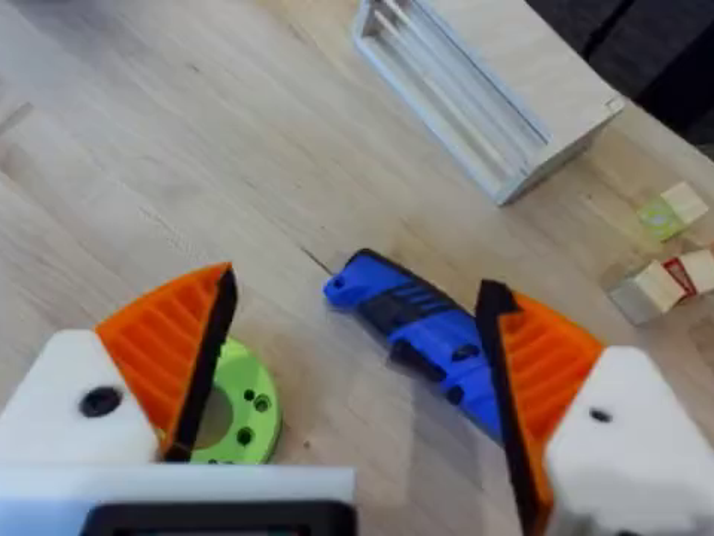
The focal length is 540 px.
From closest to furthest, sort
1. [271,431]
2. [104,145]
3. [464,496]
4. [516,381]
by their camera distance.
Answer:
1. [516,381]
2. [271,431]
3. [464,496]
4. [104,145]

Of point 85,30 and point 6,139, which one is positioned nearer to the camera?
point 6,139

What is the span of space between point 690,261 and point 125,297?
384mm

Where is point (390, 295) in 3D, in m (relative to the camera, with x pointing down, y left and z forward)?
(0.016, -0.020, 0.324)

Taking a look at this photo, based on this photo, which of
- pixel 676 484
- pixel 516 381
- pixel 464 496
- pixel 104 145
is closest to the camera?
pixel 676 484

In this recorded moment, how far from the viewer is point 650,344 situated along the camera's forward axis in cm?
39.5

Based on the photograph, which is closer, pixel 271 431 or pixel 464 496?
pixel 271 431

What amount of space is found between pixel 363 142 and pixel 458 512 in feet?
0.850

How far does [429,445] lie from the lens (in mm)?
332

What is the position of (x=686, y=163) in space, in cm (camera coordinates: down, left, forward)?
(-9.1, -28.4, 47.4)

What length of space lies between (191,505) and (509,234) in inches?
13.14

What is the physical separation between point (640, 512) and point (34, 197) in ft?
1.162

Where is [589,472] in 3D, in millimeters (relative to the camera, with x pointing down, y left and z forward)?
(52, -59, 140)

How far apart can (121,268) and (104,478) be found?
0.230 meters

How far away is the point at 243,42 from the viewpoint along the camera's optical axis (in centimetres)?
42.0

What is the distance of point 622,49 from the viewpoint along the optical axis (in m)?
1.436

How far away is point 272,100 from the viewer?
40.5 cm

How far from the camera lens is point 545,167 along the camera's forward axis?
0.394 meters

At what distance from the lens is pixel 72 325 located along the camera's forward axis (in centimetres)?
31.3

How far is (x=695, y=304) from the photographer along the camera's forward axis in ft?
1.369

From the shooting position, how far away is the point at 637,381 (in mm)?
168

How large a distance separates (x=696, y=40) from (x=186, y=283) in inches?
56.80

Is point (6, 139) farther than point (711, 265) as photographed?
No
